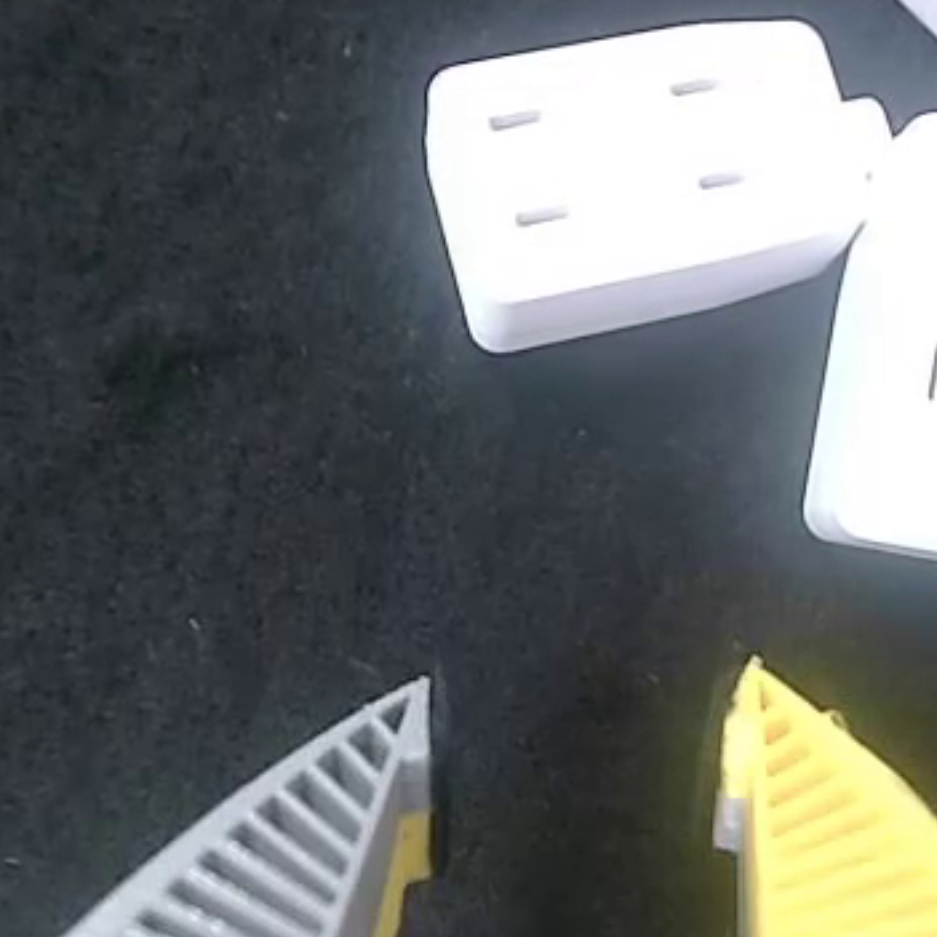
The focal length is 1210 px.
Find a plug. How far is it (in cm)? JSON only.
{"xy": [639, 177], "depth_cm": 13.6}
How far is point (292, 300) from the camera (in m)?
0.156
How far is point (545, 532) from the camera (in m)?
0.151
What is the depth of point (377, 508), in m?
0.151
